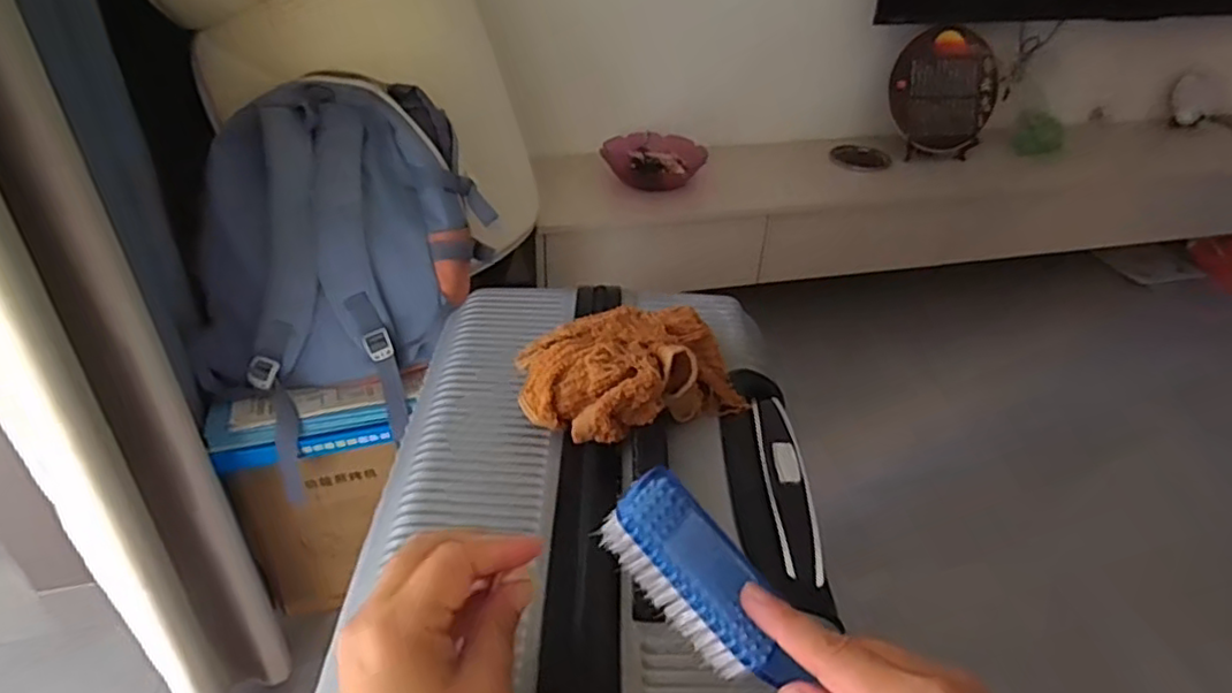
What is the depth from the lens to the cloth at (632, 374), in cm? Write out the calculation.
Opposite edges: (517, 400), (721, 349)
Physical size parallel to the image plane ≈ 14.3 cm
Size in the image = √((721 - 517)² + (400 - 349)²) = 210 px
Focal length ≈ 720 px
Distance from the camera = focal length × physical size / size in the image = 720 × 14.3 / 210 = 49.0 cm
